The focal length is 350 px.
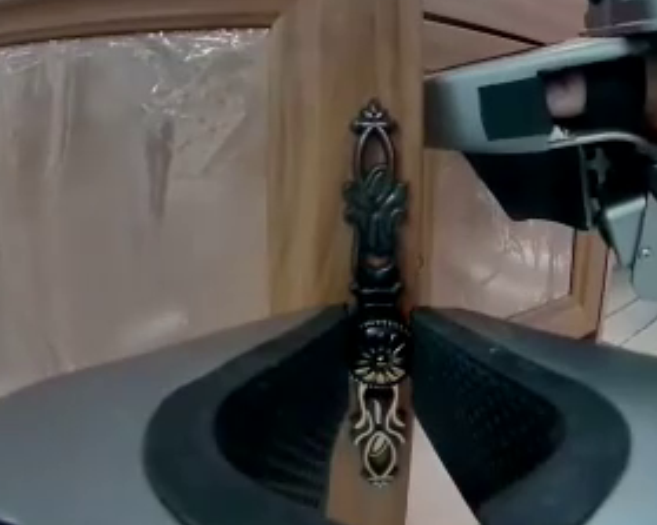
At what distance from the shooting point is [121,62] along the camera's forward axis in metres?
0.119

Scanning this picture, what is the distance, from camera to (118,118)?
127 millimetres

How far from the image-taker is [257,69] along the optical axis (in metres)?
0.123

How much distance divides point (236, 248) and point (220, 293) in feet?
0.068

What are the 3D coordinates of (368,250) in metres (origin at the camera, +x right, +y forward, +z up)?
(0.012, 0.106, 0.003)

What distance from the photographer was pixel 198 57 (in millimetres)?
120

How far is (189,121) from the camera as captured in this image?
128 millimetres

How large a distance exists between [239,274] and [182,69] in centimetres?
8.5

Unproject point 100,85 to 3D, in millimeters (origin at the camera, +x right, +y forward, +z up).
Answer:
(-95, 122, 64)

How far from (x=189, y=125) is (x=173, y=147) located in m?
0.011

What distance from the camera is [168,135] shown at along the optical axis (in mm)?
130

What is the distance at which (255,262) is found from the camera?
0.148m

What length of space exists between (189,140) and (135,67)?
0.038 meters

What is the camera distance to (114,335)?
0.158 m

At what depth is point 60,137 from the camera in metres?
0.128

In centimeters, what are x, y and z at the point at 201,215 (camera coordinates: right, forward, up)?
(-5.1, 14.1, 1.7)

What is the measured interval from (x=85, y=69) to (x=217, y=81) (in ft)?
0.191
